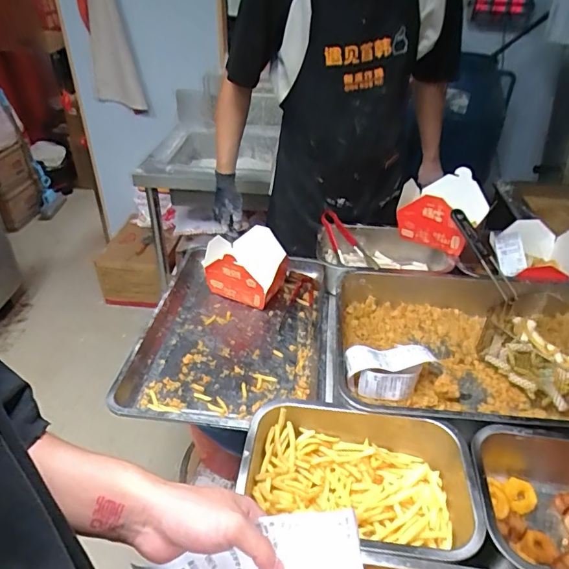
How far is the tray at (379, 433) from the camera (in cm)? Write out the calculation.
Edges: (239, 465), (483, 506)
Physical size ≈ 34.9 cm
Size in pixels = √((483 − 239)² + (506 − 465)²) = 247 px
Focal length ≈ 460 px
Depth = focal length × physical size / size in pixels = 460 × 34.9 / 247 = 65.0 cm
